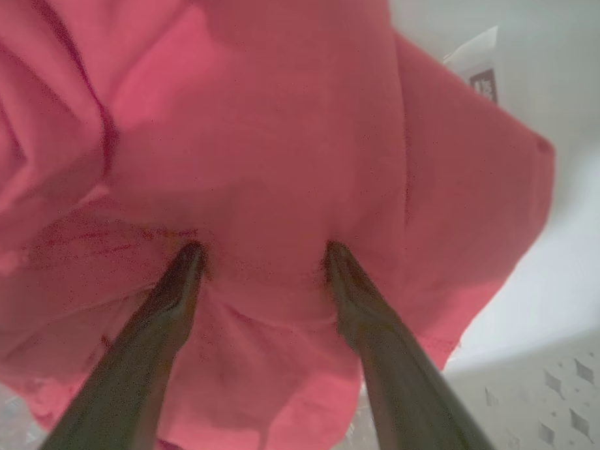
Q: So is the spot at pixel 498,315 further from the camera than 11 inches, would you say?
A: No
B: Yes
A: A
Q: is the spot at pixel 555,34 nearer to camera compared to the spot at pixel 584,306
A: Yes
B: No
A: A
Q: Straight-line distance, the spot at pixel 558,78 to the spot at pixel 437,33?
A: 0.7 inches
B: 1.1 inches
C: 0.5 inches
D: 1.6 inches
A: D
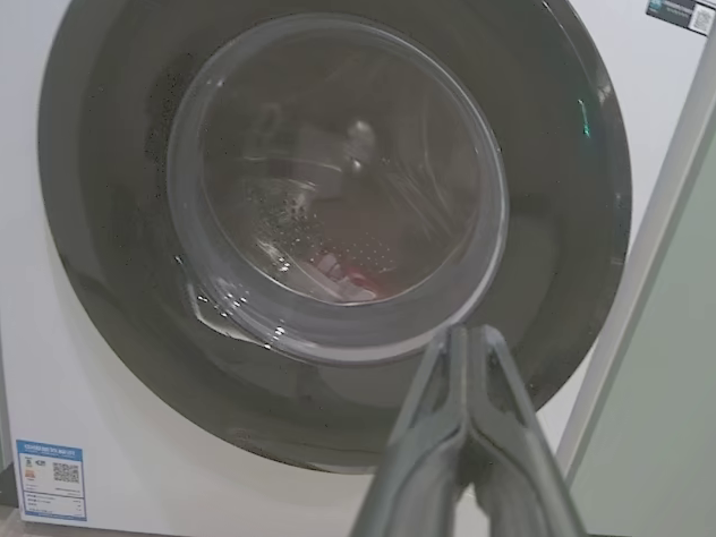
Q: So is the spot at pixel 26,377 further from the camera than 10 inches, would you say?
A: No
B: Yes
A: B
Q: is the spot at pixel 253,386 nearer to camera compared to the spot at pixel 229,13
A: No
B: Yes
A: A
Q: Straight-line distance, the spot at pixel 504,67 to the spot at pixel 19,66?
A: 8.9 inches
B: 15.6 inches
A: B
